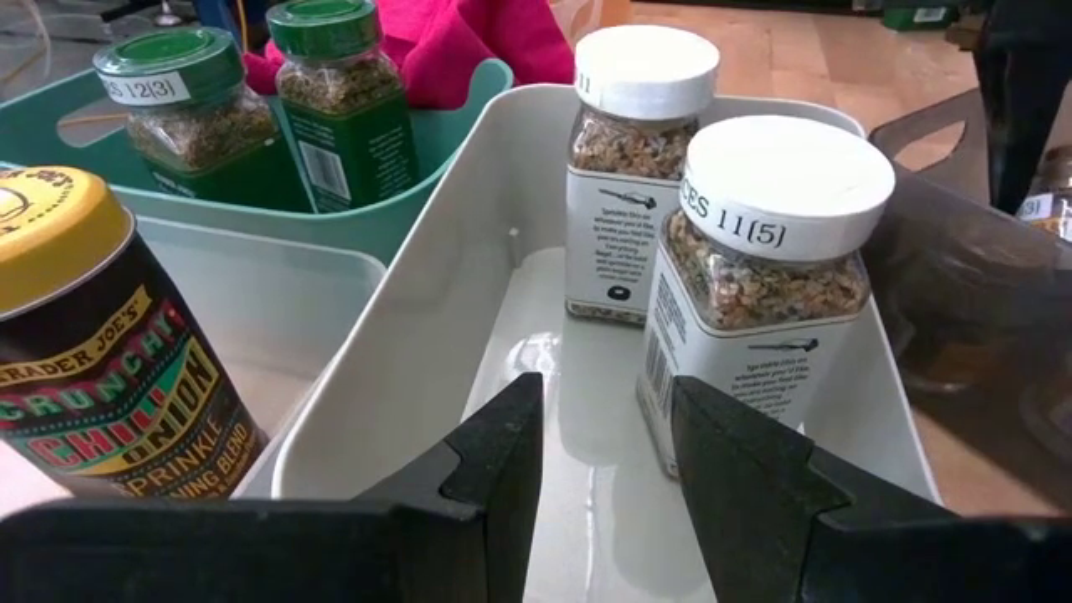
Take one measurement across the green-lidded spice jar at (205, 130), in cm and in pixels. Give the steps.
Actual span ≈ 5.1 cm
Edge pixels: (145, 161), (265, 101)
Apparent span = √((265 − 145)² + (161 − 101)²) = 134 px
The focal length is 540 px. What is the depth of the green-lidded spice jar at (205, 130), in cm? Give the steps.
Depth = focal length × actual span / apparent span = 540 × 5.1 / 134 = 20.6 cm
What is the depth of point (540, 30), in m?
0.346
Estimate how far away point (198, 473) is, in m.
0.162
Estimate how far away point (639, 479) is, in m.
0.191
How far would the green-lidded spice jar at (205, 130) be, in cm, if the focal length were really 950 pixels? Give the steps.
Depth = focal length × actual span / apparent span = 950 × 5.1 / 134 = 36.2 cm
